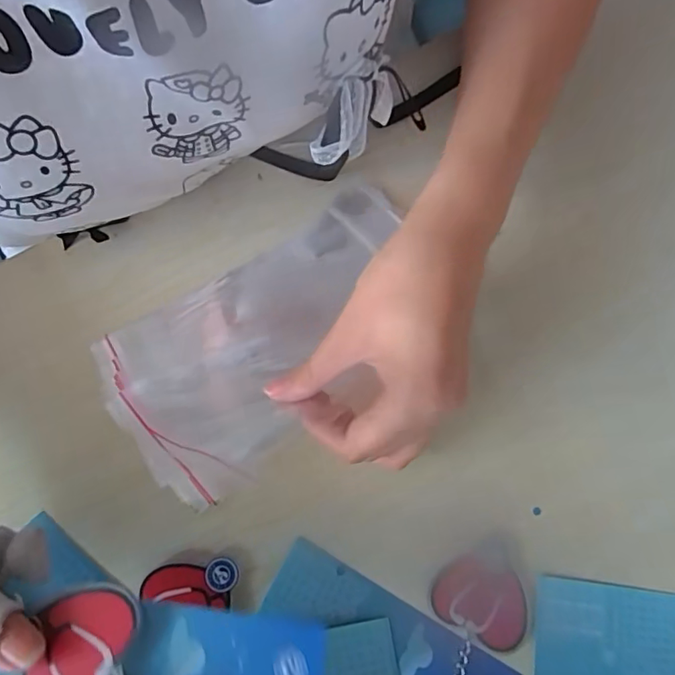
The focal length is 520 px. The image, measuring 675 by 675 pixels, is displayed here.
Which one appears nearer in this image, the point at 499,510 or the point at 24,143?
the point at 24,143

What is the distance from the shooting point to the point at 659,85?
0.39 m

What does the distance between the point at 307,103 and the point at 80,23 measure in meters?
0.10

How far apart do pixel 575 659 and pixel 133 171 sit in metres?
0.33

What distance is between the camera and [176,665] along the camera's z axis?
0.607 ft

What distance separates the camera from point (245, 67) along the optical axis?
21.0 centimetres

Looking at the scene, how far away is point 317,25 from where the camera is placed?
210 millimetres

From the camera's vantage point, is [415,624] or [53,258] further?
[53,258]

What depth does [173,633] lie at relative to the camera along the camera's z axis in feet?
0.62

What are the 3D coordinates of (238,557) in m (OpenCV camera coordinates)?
(-0.054, 0.119, 0.271)

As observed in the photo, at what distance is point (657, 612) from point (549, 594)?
0.179 ft

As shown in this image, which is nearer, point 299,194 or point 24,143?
point 24,143

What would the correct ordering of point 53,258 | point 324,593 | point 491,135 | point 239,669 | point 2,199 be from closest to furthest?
point 239,669
point 2,199
point 491,135
point 324,593
point 53,258

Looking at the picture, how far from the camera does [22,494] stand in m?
0.26

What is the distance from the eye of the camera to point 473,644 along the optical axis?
267 mm

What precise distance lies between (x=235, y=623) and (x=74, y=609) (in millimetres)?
65

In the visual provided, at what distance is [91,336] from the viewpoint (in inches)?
11.45

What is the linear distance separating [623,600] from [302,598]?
169 millimetres

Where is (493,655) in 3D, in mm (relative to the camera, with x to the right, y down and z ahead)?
(79, 164, 267)

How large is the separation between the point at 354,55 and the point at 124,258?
6.66 inches

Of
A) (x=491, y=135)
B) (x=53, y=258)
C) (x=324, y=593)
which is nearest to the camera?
(x=491, y=135)

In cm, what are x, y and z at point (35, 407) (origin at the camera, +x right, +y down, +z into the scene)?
(-17.3, 4.0, 28.0)

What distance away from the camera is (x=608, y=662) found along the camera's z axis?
272 mm
